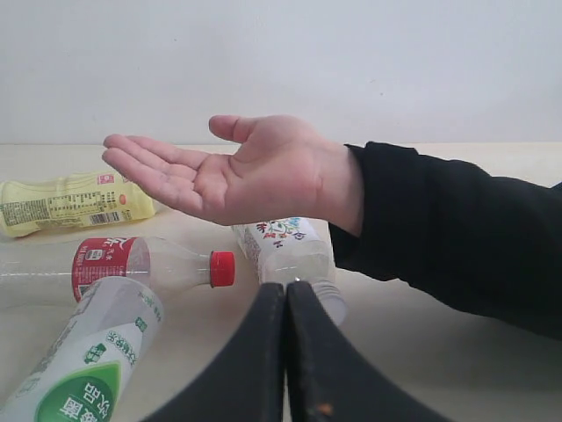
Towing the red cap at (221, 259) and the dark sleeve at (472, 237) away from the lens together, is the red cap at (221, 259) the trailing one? no
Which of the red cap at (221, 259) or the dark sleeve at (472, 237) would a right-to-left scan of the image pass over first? the dark sleeve
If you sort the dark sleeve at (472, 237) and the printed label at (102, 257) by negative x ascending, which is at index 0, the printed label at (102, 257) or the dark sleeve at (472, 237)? the dark sleeve
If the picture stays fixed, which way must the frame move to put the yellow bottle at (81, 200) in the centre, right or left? left
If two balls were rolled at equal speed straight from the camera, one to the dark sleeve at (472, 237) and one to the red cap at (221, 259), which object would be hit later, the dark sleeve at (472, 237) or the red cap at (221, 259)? the red cap
